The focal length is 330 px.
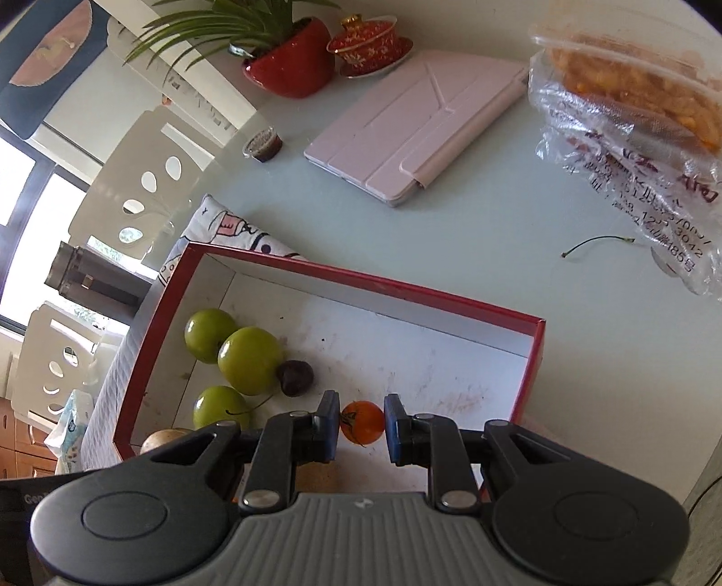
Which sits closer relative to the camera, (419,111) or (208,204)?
(419,111)

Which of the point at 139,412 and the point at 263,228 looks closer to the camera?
the point at 139,412

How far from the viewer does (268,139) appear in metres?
0.416

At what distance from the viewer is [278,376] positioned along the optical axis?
23.3 centimetres

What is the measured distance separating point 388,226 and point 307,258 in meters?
0.085

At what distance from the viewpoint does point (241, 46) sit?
0.286 meters

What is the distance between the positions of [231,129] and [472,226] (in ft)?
2.642

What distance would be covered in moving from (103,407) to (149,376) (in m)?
0.244

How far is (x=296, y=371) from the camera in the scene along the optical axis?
229 mm

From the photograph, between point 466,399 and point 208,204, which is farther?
point 208,204

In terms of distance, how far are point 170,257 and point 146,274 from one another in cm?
17.1

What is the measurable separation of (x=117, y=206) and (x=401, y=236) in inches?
25.31

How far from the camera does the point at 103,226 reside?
21.51 inches

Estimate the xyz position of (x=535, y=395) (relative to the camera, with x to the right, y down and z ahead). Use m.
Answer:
(0.108, 0.047, 0.185)

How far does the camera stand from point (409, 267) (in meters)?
0.261

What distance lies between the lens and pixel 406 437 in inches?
3.70

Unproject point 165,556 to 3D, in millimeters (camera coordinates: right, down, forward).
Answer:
(-31, 37, 36)

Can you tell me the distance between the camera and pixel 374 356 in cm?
22.3

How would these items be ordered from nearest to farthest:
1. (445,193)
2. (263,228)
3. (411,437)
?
(411,437) < (445,193) < (263,228)

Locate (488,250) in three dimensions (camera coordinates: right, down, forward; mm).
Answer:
(94, -51, 234)

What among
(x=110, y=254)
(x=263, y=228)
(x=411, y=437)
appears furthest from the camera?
(x=110, y=254)

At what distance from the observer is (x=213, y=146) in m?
0.627

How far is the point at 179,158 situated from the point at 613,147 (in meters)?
0.753
